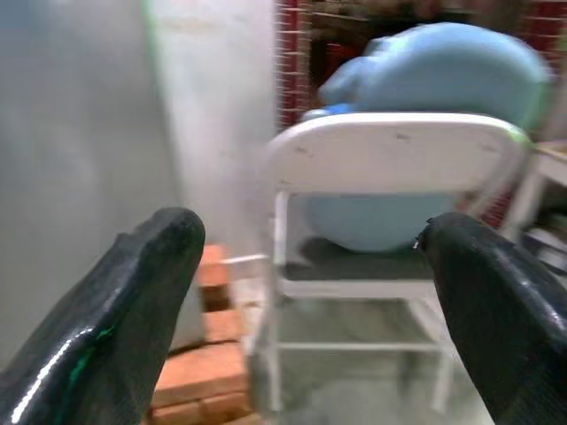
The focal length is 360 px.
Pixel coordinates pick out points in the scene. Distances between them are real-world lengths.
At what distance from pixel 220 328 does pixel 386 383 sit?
0.46 m

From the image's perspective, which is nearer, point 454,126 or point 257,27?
point 454,126

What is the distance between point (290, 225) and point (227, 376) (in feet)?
1.20

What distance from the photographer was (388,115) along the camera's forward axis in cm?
51.7

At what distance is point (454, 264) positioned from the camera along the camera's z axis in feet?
0.27

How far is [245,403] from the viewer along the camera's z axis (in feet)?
2.71

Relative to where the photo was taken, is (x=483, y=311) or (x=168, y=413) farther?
(x=168, y=413)

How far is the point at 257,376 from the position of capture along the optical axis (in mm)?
944

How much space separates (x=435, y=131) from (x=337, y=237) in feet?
1.07

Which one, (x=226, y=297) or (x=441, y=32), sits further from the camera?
(x=226, y=297)

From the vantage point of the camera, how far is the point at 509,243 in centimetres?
7.4

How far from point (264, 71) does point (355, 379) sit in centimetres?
86.5

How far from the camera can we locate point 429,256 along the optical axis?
0.323ft

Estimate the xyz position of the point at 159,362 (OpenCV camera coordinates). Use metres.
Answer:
(-0.027, 0.033, 0.076)

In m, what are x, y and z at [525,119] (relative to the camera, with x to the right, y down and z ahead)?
(0.375, -0.141, 0.543)

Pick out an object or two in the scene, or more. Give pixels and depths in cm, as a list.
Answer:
- white folding chair (390,150): 55.7 cm

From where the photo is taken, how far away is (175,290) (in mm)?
82

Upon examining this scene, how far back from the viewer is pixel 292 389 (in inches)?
36.45
